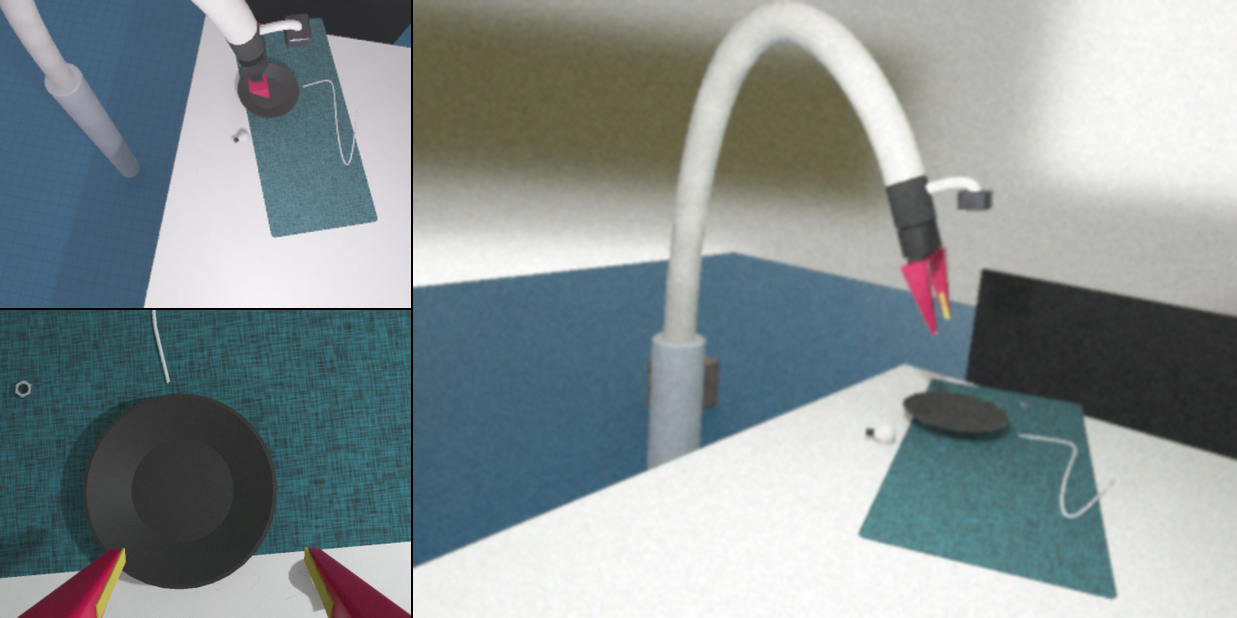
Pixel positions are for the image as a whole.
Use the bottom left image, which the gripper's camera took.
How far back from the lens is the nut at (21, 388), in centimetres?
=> 31.9
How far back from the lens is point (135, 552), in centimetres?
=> 28.9
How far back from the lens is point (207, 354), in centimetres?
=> 31.3
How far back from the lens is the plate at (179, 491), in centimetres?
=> 30.1
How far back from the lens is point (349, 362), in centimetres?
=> 30.3
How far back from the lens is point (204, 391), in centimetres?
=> 31.0
